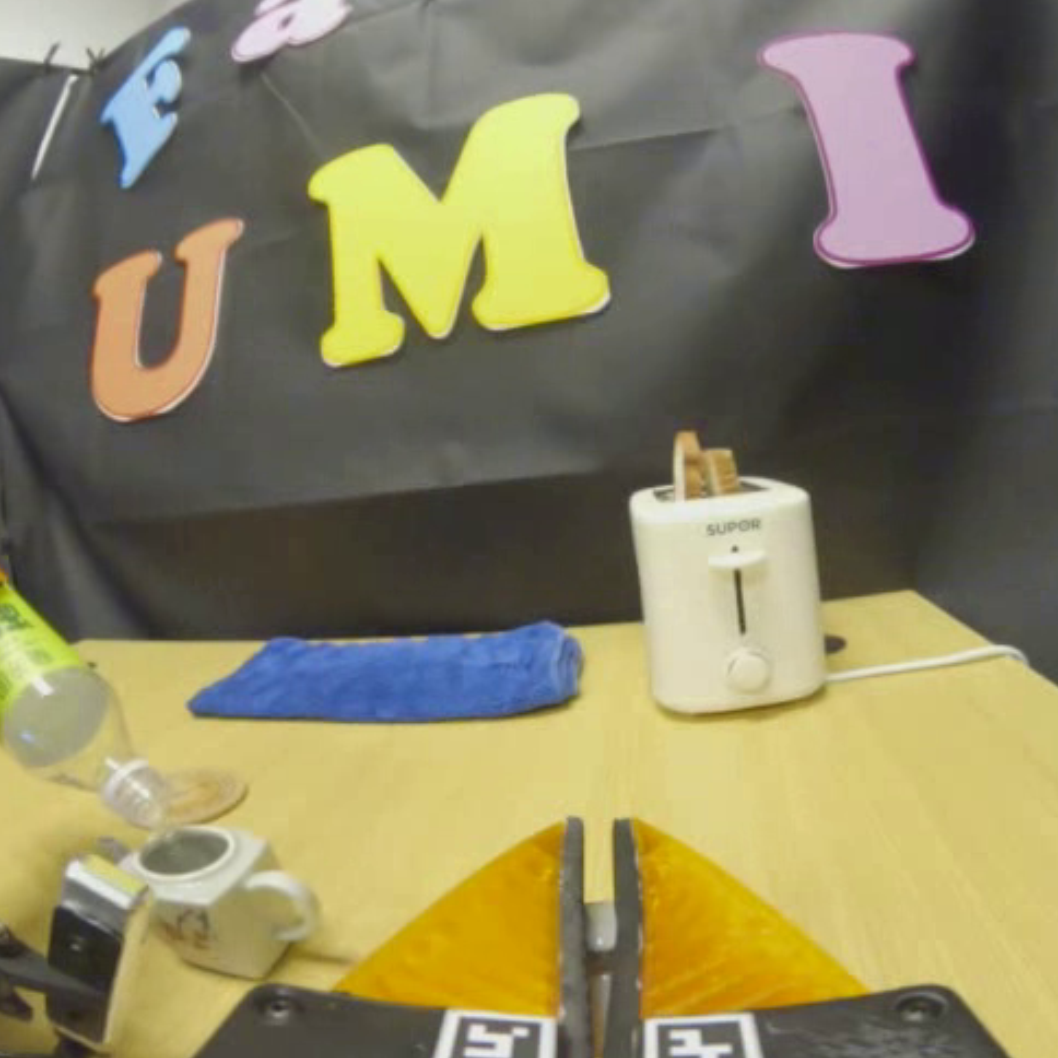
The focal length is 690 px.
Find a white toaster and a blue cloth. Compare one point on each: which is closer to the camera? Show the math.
White toaster: at (724, 549), depth ≈ 44.4 cm
Blue cloth: at (462, 674), depth ≈ 56.7 cm
Depths: 44.4 < 56.7
Closer to the camera: white toaster
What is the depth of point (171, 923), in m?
0.18
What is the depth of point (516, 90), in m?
0.67
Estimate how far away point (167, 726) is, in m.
0.49
